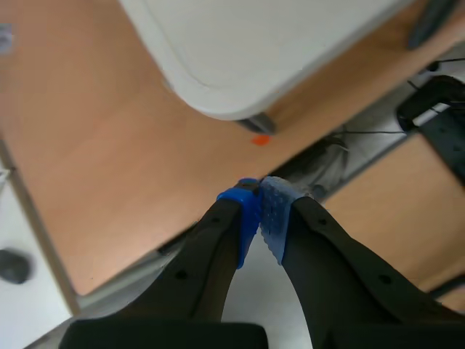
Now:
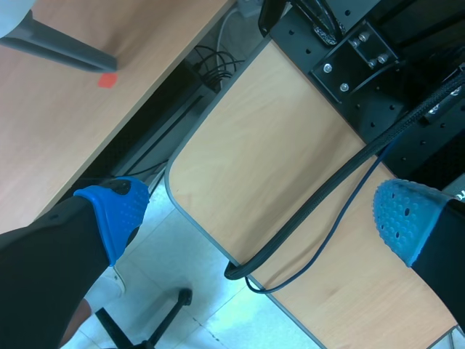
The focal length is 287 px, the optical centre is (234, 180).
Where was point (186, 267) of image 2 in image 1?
[249, 315]
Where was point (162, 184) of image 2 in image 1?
hidden
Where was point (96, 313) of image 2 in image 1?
hidden
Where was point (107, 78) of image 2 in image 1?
[260, 138]
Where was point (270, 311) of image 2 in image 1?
out of view
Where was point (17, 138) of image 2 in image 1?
[177, 170]
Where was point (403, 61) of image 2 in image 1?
out of view
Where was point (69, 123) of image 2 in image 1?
[220, 167]
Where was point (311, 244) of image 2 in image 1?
hidden
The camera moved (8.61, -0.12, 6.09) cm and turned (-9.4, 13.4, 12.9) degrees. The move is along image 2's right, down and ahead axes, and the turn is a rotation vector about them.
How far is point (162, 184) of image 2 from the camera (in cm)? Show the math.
Match in image 1: hidden, so can't triangulate
Depth ~ 118.2 cm
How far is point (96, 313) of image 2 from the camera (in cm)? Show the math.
Match in image 1: hidden, so can't triangulate
Depth ~ 116.1 cm
